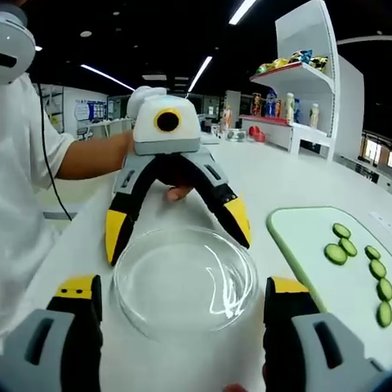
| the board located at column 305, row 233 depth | 0.181 metres |
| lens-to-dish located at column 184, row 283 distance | 0.125 metres |
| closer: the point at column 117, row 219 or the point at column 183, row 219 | the point at column 117, row 219 |
